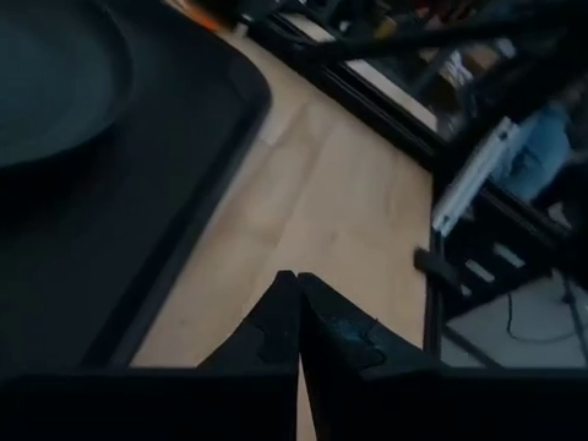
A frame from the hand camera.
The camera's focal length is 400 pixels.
[request] Okay, the surface at (407, 310) versus the surface at (284, 341): which one's closer to the camera?
[reply] the surface at (284, 341)
[request] Okay, the surface at (550, 380) versus the surface at (101, 169): which one's closer to the camera?
[reply] the surface at (550, 380)
[request] Okay, the surface at (278, 23) versus the surface at (395, 243): which one's closer to the camera?
[reply] the surface at (395, 243)
[request] Compute the depth of the surface at (196, 161) in camera coordinates.
[reply] 32.0 cm
[request] Straight-line distance, the surface at (407, 310) to the surface at (550, 380)?
[reply] 34.6 cm
[request] Report the point-to-point distance between the surface at (278, 23) and the surface at (101, 169).
[reply] 35.7 cm
